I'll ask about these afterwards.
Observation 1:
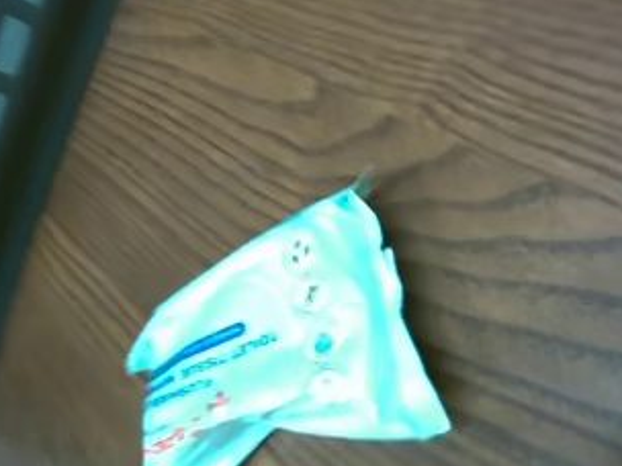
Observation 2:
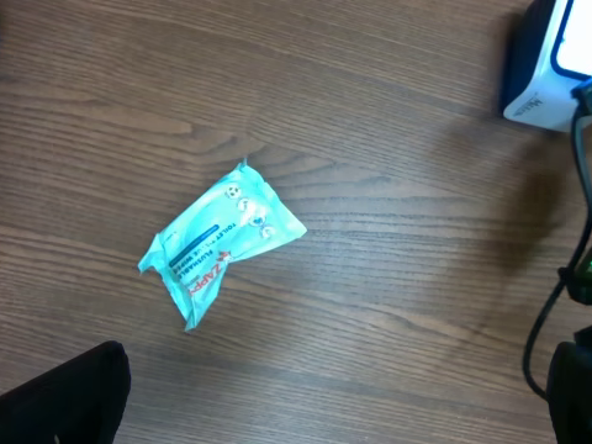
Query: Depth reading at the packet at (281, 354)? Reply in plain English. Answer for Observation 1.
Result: About 0.21 metres.
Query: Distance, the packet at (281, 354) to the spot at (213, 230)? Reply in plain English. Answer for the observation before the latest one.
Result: Close to 0.08 metres.
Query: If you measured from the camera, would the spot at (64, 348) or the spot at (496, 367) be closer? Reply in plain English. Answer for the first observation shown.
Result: The closer one is the spot at (496, 367).
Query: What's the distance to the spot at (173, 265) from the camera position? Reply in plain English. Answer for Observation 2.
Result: Maybe 0.33 metres.
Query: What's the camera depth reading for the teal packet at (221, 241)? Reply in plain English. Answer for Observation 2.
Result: Around 0.33 metres.
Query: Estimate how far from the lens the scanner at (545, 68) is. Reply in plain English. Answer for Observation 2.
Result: It's 0.33 metres away.
